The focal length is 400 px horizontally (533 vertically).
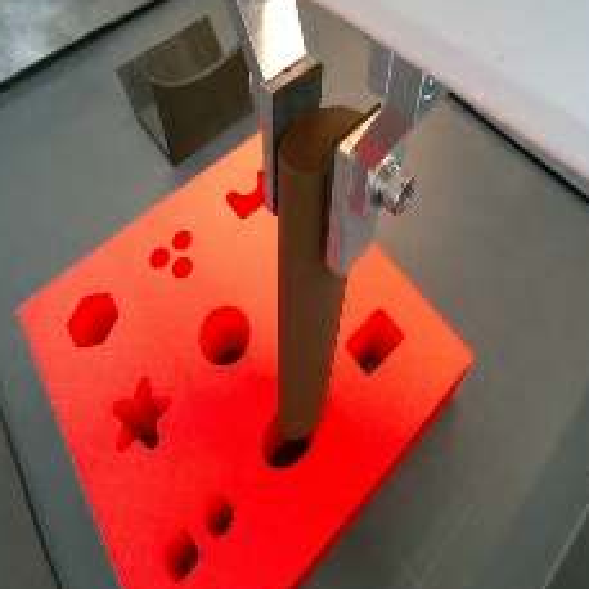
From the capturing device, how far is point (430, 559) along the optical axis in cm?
25.7

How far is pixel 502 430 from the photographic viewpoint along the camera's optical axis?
0.29m

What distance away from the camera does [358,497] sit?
0.750ft

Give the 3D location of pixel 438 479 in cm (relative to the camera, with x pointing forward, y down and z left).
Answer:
(27.9, 9.7, -10.0)

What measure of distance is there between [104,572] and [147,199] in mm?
251

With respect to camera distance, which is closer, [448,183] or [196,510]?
[196,510]

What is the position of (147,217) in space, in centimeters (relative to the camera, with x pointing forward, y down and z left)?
(32.0, -4.6, 11.7)

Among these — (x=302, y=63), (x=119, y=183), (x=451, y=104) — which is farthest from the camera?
(x=451, y=104)

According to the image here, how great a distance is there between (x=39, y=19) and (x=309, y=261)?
0.52m

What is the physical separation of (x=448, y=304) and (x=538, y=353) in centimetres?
7.3

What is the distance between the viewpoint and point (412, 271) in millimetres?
354

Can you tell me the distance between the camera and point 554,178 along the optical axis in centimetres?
39.9

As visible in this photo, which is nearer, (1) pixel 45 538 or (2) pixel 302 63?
(2) pixel 302 63

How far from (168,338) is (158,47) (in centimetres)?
29.8

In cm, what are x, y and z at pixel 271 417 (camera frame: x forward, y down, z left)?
(25.0, 5.8, 1.4)

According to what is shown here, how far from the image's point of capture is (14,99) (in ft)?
1.55

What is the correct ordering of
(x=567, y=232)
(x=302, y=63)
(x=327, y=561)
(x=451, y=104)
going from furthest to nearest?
(x=451, y=104)
(x=567, y=232)
(x=327, y=561)
(x=302, y=63)

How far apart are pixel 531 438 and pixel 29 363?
0.39m

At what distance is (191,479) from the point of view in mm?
233

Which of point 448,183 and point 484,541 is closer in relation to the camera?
point 484,541

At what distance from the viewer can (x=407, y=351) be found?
0.874ft

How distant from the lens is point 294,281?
15.5 centimetres

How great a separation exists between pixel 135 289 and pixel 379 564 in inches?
8.63
